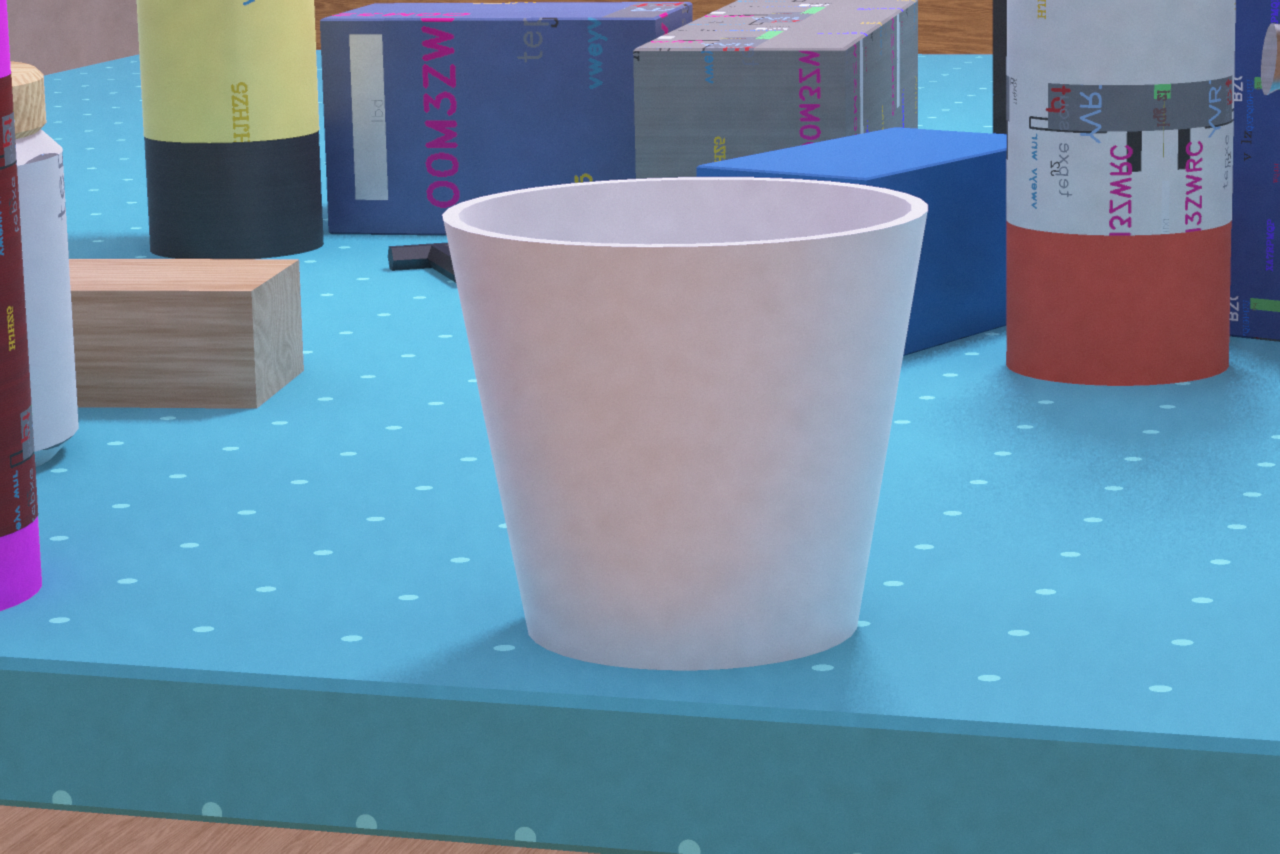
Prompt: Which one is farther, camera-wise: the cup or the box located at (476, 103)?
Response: The box.

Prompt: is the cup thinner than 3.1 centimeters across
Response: No.

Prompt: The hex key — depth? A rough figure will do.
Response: 106 centimeters.

